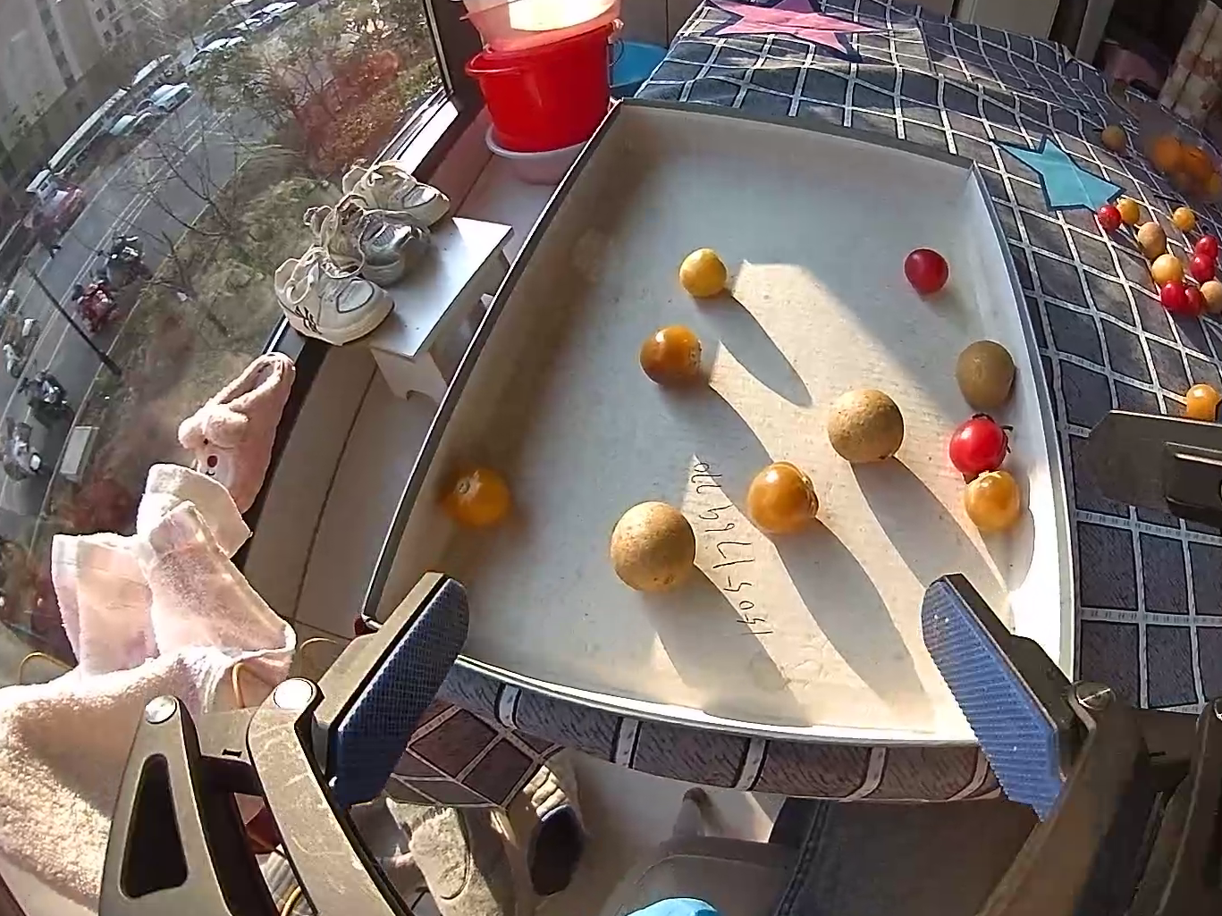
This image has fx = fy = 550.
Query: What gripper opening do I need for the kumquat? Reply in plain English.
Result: About 2.2cm, judging by the image.
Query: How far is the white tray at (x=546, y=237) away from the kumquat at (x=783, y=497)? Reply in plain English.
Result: Somewhere around 14.3cm.
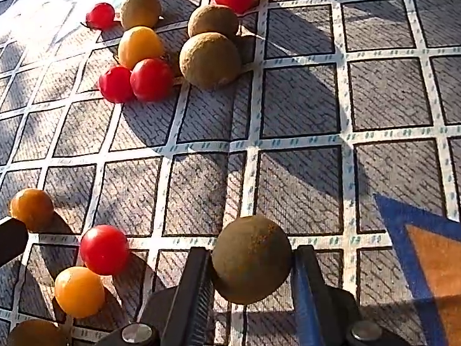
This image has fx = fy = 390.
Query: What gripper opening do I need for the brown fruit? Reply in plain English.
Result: About 2.3cm, judging by the image.
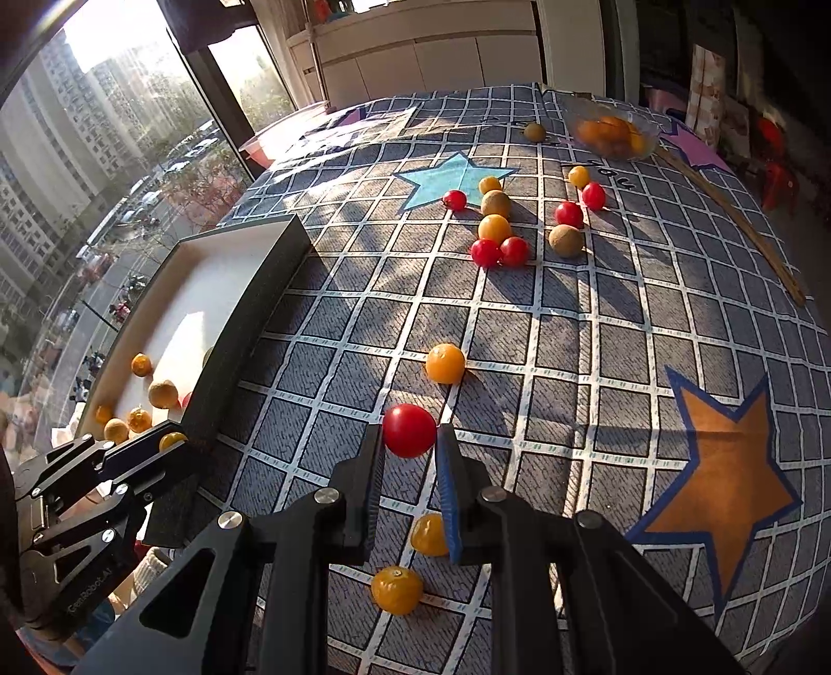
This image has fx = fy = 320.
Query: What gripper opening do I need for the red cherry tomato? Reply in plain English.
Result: About 2.1cm, judging by the image.
